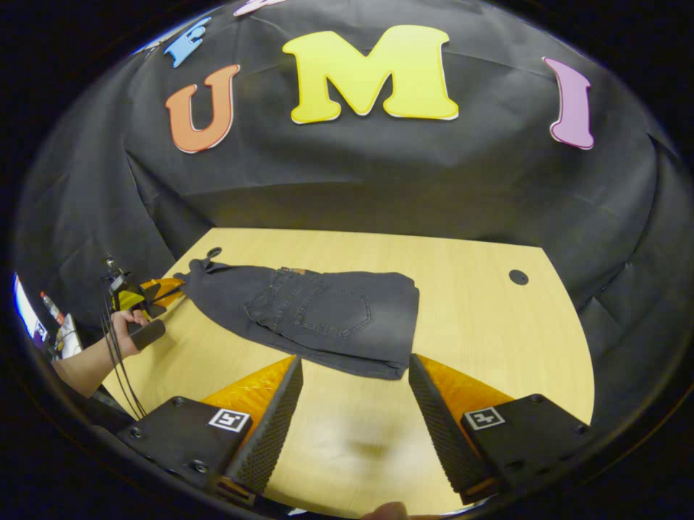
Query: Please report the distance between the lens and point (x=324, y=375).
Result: 34.1 centimetres.
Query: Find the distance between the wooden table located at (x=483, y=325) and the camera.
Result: 37.7 centimetres.
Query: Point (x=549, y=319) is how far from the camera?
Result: 34.1 centimetres.
